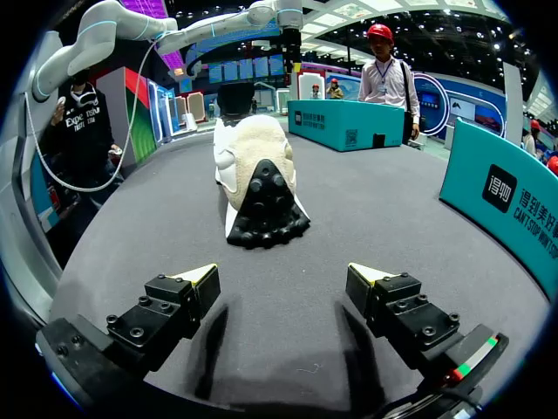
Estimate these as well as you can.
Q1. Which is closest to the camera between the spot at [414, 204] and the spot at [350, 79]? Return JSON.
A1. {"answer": "spot at [414, 204]"}

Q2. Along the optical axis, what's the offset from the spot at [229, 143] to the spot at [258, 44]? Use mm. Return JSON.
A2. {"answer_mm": 4896}

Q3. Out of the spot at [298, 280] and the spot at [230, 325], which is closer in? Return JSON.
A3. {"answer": "spot at [230, 325]"}

